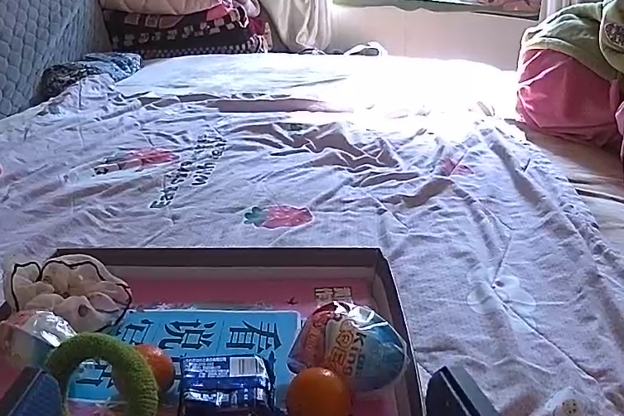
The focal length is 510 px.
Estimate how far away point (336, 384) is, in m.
0.270
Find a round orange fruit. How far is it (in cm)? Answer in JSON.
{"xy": [318, 399], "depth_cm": 26.8}
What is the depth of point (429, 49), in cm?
272.0
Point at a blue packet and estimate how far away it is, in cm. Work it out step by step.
Position in the image: (226, 395)
Edges: (179, 395), (274, 394)
Apparent size = sqrt((274 - 179)^2 + (395 - 394)^2) = 95 px
True size ≈ 5.4 cm
Depth = focal length * true size / apparent size = 510 * 5.4 / 95 = 29.0 cm
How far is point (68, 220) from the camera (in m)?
0.557
